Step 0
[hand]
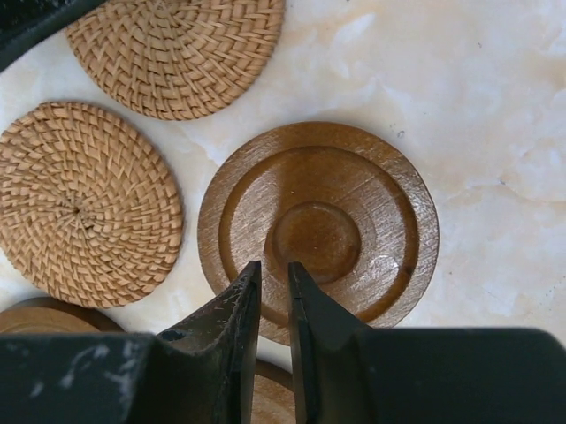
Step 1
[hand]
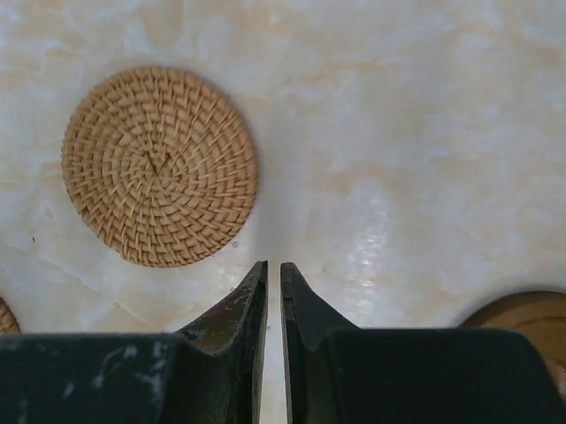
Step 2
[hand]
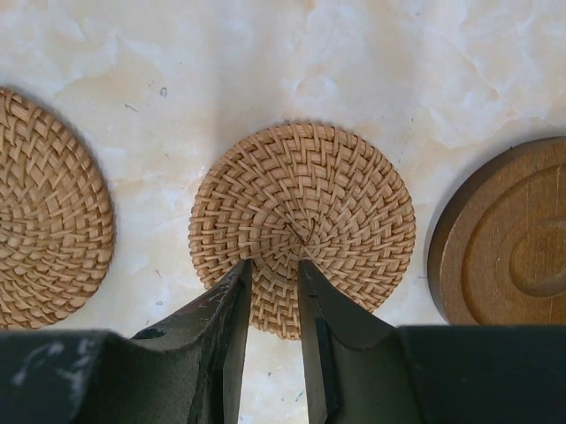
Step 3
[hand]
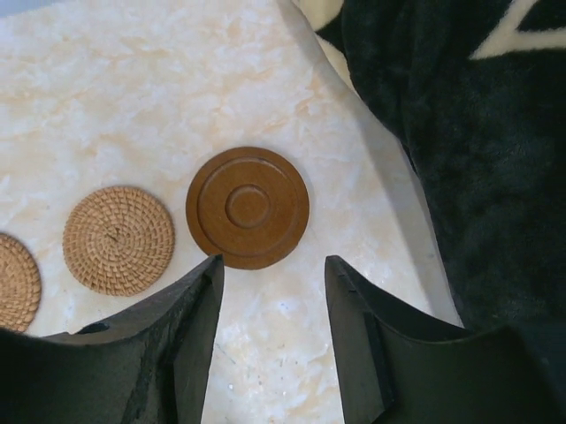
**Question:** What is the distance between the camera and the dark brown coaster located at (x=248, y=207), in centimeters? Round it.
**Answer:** 31

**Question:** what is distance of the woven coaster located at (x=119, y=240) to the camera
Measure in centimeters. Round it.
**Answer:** 31

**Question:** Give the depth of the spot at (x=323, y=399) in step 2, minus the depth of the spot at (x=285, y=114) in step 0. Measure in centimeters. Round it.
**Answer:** -8

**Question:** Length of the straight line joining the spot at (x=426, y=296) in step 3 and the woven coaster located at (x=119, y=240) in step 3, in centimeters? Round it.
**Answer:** 28

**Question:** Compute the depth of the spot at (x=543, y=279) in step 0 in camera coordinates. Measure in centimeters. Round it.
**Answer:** 16

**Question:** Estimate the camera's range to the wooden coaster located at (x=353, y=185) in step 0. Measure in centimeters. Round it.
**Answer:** 15

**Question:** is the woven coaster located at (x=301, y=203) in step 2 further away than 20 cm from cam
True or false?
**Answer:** false

